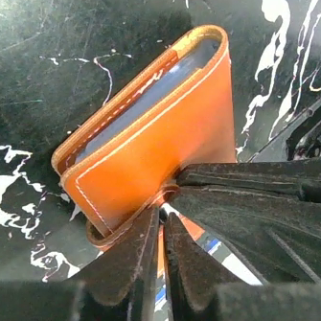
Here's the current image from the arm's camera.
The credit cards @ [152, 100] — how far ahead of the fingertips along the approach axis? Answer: About 19 millimetres along the axis.
